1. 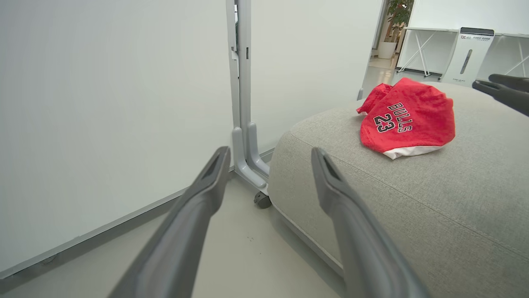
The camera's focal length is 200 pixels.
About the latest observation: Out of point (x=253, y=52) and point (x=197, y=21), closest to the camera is point (x=197, y=21).
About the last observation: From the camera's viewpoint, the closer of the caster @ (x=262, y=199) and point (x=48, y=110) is point (x=48, y=110).
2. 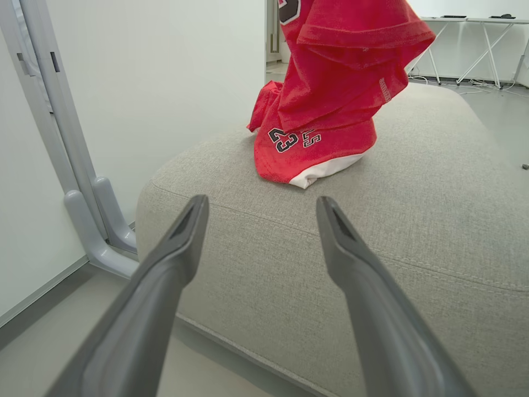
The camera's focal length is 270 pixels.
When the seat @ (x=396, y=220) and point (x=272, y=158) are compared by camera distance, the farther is point (x=272, y=158).
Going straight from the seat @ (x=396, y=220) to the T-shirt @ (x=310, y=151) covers 12.7 cm.
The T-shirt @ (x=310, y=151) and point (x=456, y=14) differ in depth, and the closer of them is the T-shirt @ (x=310, y=151).
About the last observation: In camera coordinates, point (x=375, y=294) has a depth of 6.8 cm.
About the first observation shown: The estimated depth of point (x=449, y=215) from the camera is 28.0 cm.
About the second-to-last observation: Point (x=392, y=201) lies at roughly 32.3 cm from the camera.
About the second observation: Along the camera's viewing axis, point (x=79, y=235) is 57.6 cm out.
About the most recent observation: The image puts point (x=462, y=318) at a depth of 23.6 cm.
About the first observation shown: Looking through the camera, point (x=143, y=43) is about 44.4 cm away.
